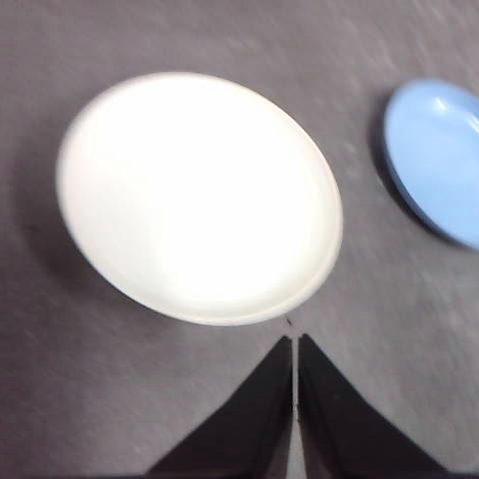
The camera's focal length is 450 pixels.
### Would you need to slide right to line up with the blue plate located at (462, 172)? (yes/no)
yes

### would 8 inches of forward travel leave the gripper short of the blue plate located at (462, 172)
(yes/no)
yes

### How far must you still advance to be level with the white plate located at (199, 197)? (Unit: inches)
9.0 inches.

### In the left-right direction, how far is the white plate located at (199, 197) from the fingers? (Unit: inches)
It comes to 2.9 inches left.

